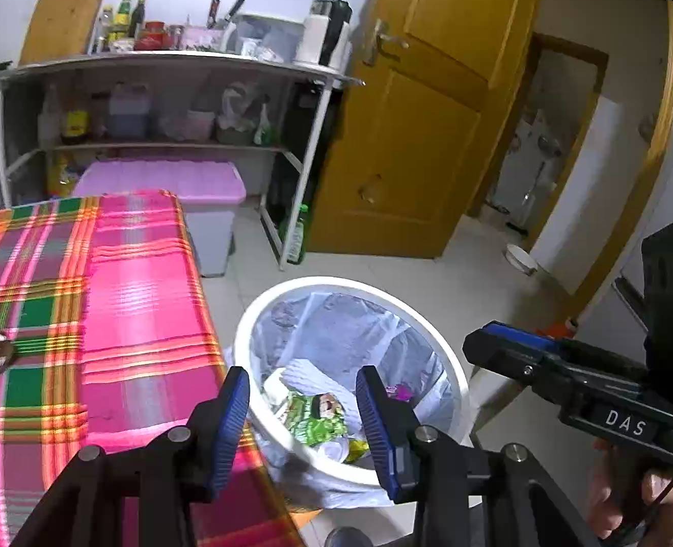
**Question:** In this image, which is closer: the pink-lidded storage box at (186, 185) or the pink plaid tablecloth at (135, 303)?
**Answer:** The pink plaid tablecloth

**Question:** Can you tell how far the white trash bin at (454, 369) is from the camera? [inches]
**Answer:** 12.5 inches

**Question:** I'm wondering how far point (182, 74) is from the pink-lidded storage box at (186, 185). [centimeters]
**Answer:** 55.0 centimeters

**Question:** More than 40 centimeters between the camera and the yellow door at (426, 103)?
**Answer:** Yes

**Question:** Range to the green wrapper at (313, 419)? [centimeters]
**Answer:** 28.4 centimeters

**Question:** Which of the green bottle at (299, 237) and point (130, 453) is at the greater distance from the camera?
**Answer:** The green bottle at (299, 237)

